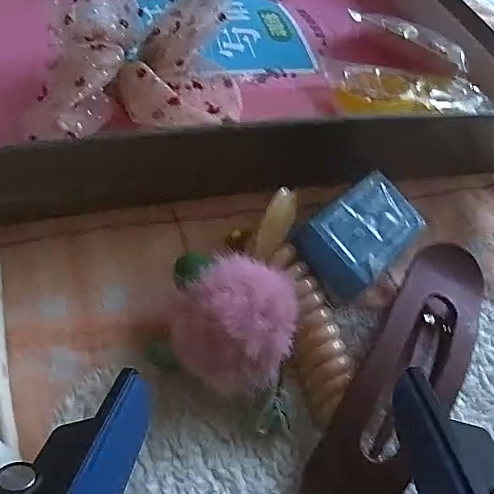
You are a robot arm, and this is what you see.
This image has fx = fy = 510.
If this photo were mirrored by mistake, on which side of the fuzzy pink pompom would the long oval brown barrette appear, right or left?
Left
Panning which way, right or left, would bring the long oval brown barrette through the centre of the view before it exits?
Right
Cropping away the upper part of the picture bit by bit, which of the long oval brown barrette or the fuzzy pink pompom is the last to remain?
The long oval brown barrette
